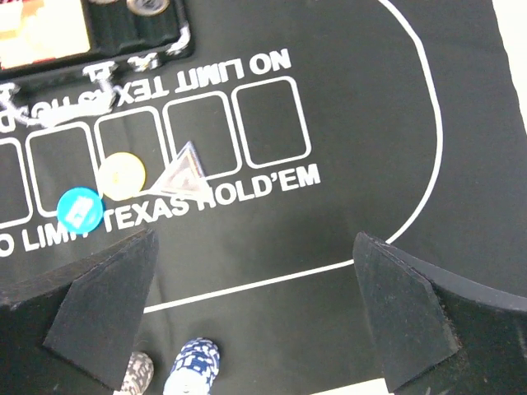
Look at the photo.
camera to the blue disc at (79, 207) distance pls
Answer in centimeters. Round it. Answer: Depth: 35 centimeters.
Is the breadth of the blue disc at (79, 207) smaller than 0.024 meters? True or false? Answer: False.
